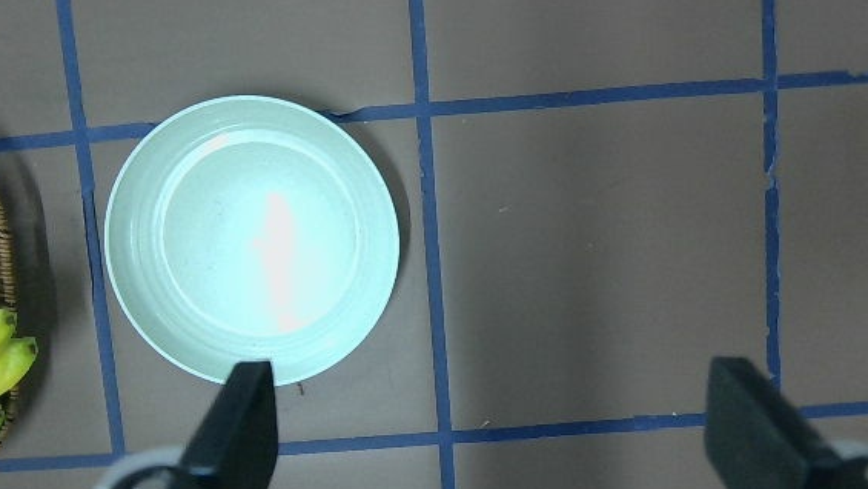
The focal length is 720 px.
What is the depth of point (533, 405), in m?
0.518
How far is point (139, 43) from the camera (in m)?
0.490
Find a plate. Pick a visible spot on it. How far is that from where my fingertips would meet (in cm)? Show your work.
Where the fingertips would meet: at (490, 375), depth ≈ 15.9 cm
Plate: at (252, 226), depth ≈ 49.8 cm
Forward = object depth - fingertip depth = 49.8 - 15.9 = 33.9 cm
Right of the fingertips ≈ -14.0 cm
Down from the fingertips ≈ -2.1 cm
Distance = sqrt(forward^2 + right^2 + down^2) = sqrt(33.9^2 + (-14.0)^2 + (-2.1)^2) = 36.7 cm
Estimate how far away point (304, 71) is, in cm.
49.2
